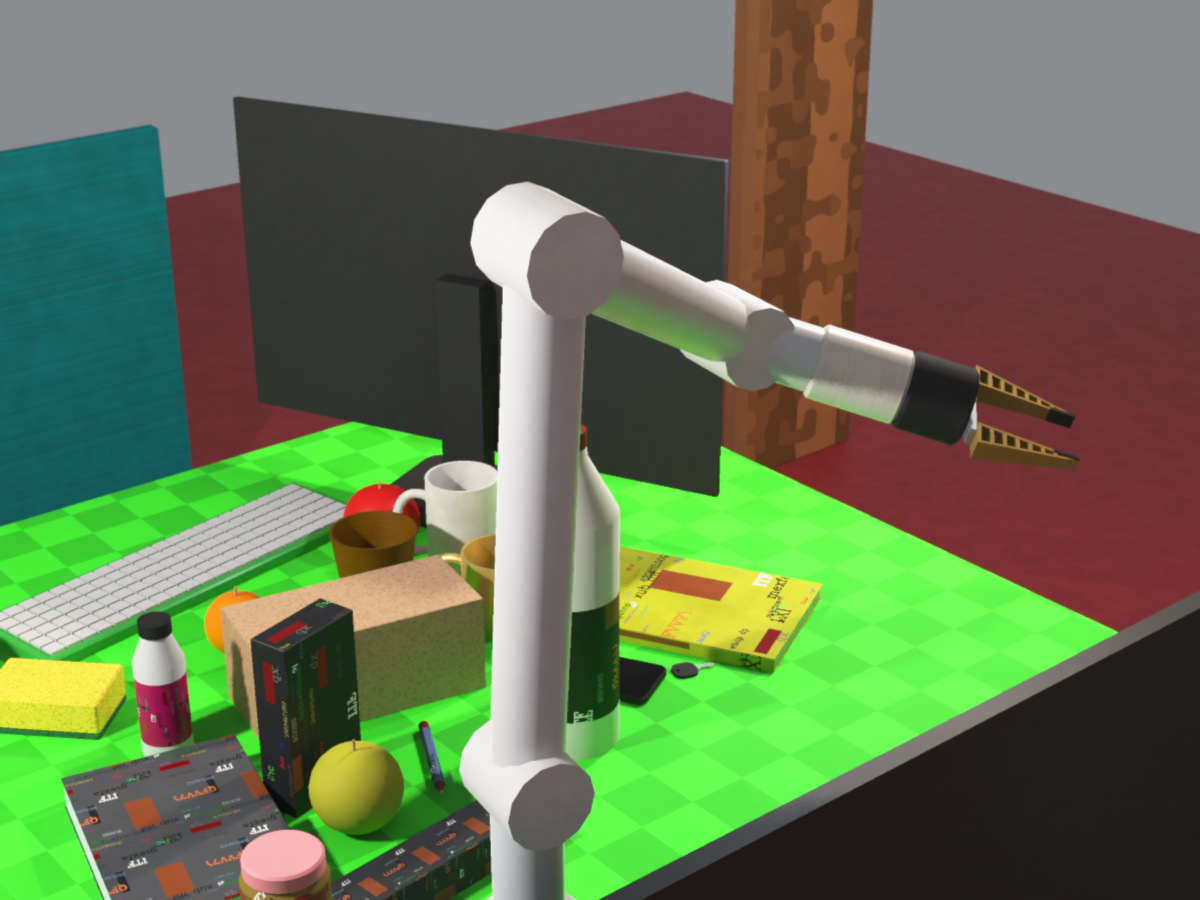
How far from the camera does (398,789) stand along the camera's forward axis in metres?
1.607

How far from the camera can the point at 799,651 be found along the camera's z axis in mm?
1903

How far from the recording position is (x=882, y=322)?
5.423m

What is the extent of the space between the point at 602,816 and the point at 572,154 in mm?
713

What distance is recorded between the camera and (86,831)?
62.10 inches

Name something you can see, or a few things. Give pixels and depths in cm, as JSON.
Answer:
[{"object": "bottle", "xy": [161, 686], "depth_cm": 169.4}, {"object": "monitor", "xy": [417, 298], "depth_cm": 214.1}]

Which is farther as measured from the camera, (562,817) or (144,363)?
(144,363)

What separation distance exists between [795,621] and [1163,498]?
105.29 inches

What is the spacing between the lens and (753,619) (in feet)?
6.340

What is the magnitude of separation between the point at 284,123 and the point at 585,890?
39.11 inches

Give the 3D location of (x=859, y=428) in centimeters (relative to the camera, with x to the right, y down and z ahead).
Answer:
(64.9, -5.4, 473.4)

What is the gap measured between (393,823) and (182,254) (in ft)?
15.097

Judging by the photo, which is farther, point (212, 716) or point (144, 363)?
point (144, 363)

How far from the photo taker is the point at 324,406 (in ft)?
7.420

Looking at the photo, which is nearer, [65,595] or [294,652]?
[294,652]

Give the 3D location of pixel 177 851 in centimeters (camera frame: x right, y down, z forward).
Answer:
(-34.7, 32.9, 155.2)

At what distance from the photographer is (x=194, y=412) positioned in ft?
15.863

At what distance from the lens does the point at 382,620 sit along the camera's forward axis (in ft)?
5.777
